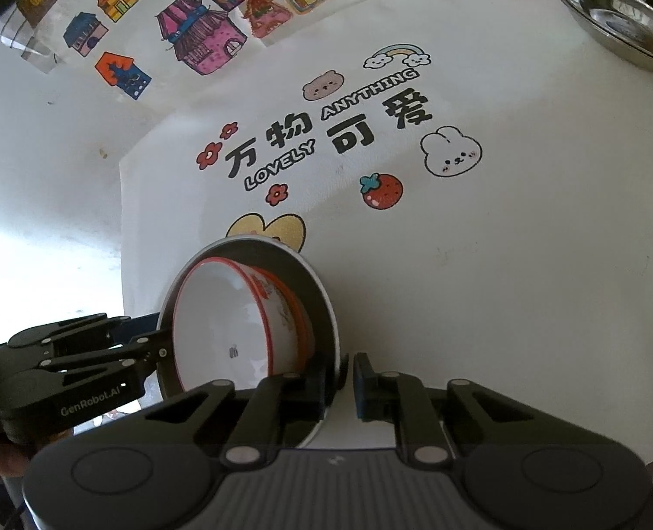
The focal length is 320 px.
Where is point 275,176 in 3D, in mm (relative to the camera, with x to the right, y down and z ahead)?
(-40, -70, 243)

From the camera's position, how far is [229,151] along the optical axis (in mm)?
276

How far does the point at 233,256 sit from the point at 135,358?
0.077 m

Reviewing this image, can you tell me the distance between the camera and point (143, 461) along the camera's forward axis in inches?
1.83

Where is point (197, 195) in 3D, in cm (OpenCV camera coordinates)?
(-12.0, -6.5, 27.6)

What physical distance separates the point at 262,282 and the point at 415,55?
0.236 m

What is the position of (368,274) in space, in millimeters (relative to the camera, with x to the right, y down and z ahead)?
(25, 5, 191)

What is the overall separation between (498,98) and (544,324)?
0.529 ft

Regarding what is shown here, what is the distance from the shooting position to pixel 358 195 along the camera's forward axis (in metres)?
0.209

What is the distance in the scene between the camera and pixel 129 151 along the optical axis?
0.368 meters

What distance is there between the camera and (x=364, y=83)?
237 mm

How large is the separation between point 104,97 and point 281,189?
29.1cm

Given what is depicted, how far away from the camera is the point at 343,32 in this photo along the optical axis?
270mm

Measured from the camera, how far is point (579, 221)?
14.5 cm

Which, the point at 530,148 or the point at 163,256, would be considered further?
the point at 163,256

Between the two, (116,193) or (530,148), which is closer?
(530,148)

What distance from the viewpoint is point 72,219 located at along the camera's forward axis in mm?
433

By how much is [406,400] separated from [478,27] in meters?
0.312

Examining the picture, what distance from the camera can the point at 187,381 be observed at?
0.147 m

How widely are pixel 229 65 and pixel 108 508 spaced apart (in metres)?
0.413

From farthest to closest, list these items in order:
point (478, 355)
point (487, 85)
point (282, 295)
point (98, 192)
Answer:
point (98, 192) → point (487, 85) → point (478, 355) → point (282, 295)

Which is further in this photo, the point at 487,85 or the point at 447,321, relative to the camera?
the point at 487,85

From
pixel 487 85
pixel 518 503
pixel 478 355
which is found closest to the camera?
pixel 518 503
